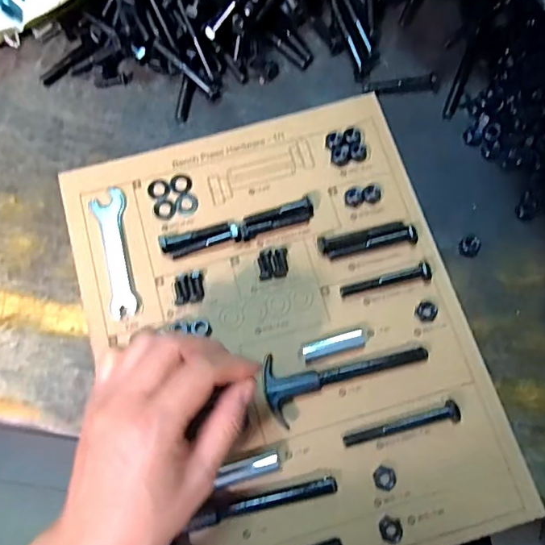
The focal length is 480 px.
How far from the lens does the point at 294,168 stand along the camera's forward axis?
436 mm

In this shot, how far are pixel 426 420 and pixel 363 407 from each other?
0.162 ft

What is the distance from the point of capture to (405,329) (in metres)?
0.395

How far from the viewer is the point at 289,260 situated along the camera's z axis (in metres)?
0.413

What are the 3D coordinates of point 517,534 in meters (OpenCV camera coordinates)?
(0.526, 0.560, 1.013)

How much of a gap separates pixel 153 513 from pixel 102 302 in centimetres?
20.4

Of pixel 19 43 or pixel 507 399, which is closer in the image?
pixel 507 399

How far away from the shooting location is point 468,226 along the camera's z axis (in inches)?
16.61

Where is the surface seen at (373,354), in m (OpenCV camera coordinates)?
(0.082, 0.066, 0.388)

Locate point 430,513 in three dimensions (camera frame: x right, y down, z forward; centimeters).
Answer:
(11.8, 18.0, 35.5)

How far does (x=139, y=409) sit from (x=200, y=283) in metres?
0.171

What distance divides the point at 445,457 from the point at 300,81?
1.179ft

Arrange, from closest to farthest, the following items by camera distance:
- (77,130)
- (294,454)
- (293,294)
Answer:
(294,454)
(293,294)
(77,130)

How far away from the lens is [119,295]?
407mm

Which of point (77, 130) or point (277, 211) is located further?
point (77, 130)

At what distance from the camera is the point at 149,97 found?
0.466 m

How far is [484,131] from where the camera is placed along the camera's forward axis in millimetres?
435

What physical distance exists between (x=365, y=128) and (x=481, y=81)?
4.72 inches

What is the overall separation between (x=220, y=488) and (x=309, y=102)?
35.0 cm

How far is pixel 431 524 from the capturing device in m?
0.352

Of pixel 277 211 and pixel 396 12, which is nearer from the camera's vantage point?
pixel 277 211

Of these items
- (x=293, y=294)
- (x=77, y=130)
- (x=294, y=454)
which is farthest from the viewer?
(x=77, y=130)

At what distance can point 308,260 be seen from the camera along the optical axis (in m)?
0.412
